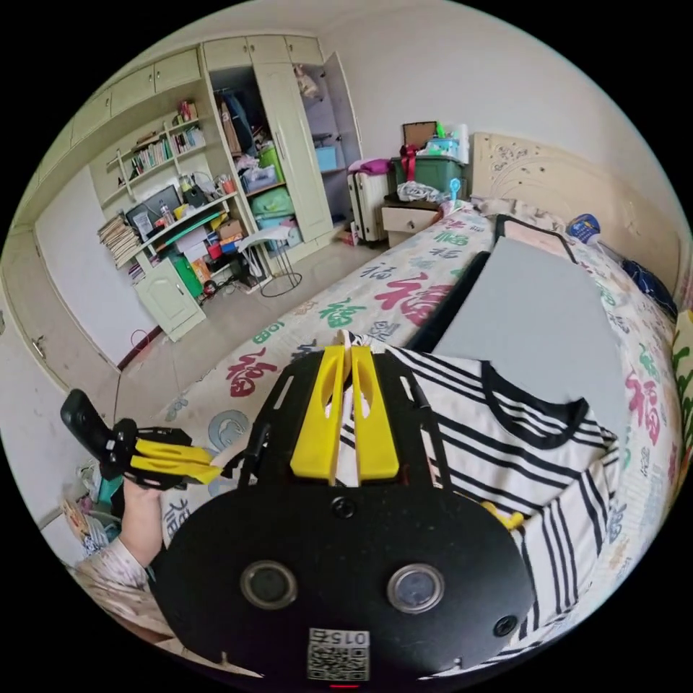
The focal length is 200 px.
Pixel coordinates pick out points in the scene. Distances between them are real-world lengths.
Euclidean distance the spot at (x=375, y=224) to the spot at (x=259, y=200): 5.1 feet
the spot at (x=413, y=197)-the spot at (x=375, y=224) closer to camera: the spot at (x=413, y=197)
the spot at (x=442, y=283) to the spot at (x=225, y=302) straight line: 9.2 feet
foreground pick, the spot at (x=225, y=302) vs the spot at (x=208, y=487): the spot at (x=208, y=487)
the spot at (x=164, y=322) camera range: 6.3 feet
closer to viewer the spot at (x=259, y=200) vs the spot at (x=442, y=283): the spot at (x=442, y=283)
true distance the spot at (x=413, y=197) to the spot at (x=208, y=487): 7.9 feet
